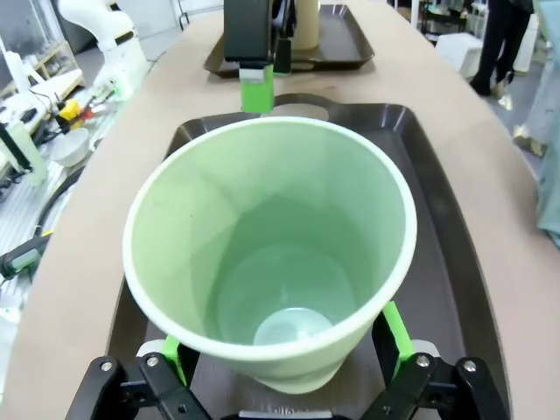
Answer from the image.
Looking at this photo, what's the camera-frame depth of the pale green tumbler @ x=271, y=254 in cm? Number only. 17.2
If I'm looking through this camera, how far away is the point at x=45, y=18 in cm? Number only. 254.1
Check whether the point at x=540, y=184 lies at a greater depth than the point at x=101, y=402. yes
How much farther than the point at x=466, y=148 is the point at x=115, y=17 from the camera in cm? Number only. 30.2
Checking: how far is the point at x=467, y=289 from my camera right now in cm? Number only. 21.4
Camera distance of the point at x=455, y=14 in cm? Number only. 208.7
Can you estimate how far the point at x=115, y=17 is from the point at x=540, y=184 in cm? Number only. 95.5
